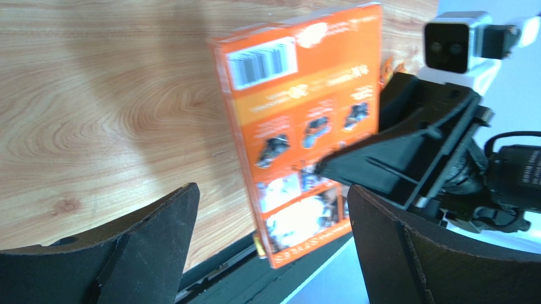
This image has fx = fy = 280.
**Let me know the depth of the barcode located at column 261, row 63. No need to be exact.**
about 14 centimetres

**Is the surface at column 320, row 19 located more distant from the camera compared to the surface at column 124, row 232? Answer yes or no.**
yes

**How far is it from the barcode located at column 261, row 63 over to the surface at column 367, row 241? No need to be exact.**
about 10 centimetres

